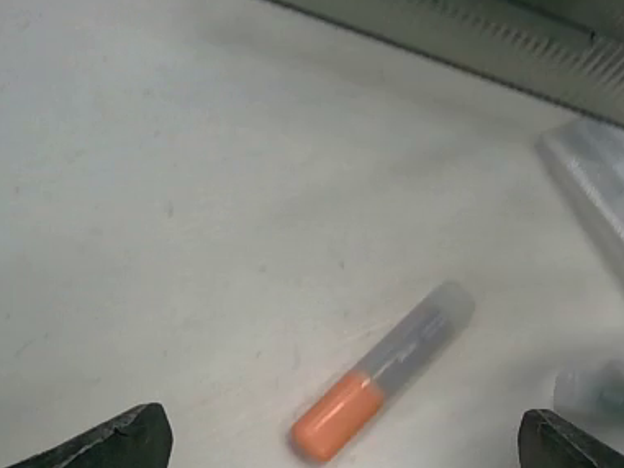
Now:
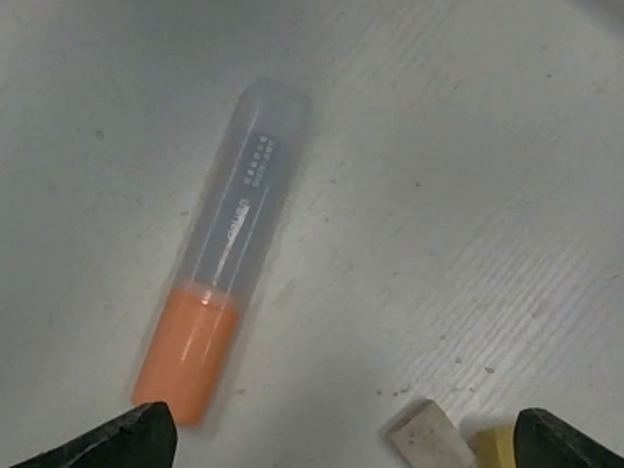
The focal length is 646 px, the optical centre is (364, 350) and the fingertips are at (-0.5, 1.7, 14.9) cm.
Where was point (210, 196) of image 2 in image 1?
[395, 331]
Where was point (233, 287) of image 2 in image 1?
[383, 386]
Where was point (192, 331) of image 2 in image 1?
[346, 399]
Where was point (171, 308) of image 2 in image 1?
[344, 380]
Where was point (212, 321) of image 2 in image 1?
[361, 399]
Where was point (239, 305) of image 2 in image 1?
[381, 399]
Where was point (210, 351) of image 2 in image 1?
[351, 418]
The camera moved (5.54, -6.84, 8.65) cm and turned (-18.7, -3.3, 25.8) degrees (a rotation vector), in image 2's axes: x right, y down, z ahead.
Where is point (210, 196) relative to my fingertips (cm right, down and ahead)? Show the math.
Same point in image 1: (395, 331)
Lens distortion: small
With the camera's turn undone = (395, 331) rotated by (18.7, 3.3, -25.8) degrees = (373, 95)
Disparity in x = 373 - 210 = 163 px
Pixels from centre = 373 - 364 = 9 px
Depth = (focal length * move right - pixels from centre * move ahead) / disparity = (646 * 5.54 - 9 * 8.65) / 163 = (3578.84 - 77.85) / 163 = 3500.99 / 163 = 21.5 cm
Right of the camera = (x - centre x) * depth / focal length = (210 - 364) * 21.5 / 646 = -5.1 cm
Down from the camera = (y - centre y) * depth / focal length = (196 - 350) * 21.5 / 646 = -5.1 cm
From the fingertips = (right, down, depth) - fingertips = (-5.1, -5.1, 21.5) - (-0.5, 1.7, 14.9) = (-4.6, -6.8, 6.6) cm
Between the fingers? no
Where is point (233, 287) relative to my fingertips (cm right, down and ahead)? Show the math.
Same point in image 1: (383, 386)
Lens distortion: small
With the camera's turn undone = (383, 386) rotated by (18.7, 3.3, -25.8) degrees = (387, 157)
Disparity in x = 387 - 233 = 154 px
Pixels from centre = 387 - 364 = 23 px
Depth = (focal length * move right - pixels from centre * move ahead) / disparity = (646 * 5.54 - 23 * 8.65) / 154 = (3578.84 - 198.95) / 154 = 3379.89 / 154 = 21.9 cm
Right of the camera = (x - centre x) * depth / focal length = (233 - 364) * 21.9 / 646 = -4.4 cm
Down from the camera = (y - centre y) * depth / focal length = (287 - 350) * 21.9 / 646 = -2.1 cm
From the fingertips = (right, down, depth) - fingertips = (-4.4, -2.1, 21.9) - (-0.5, 1.7, 14.9) = (-3.9, -3.8, 7.0) cm
Between the fingers? no
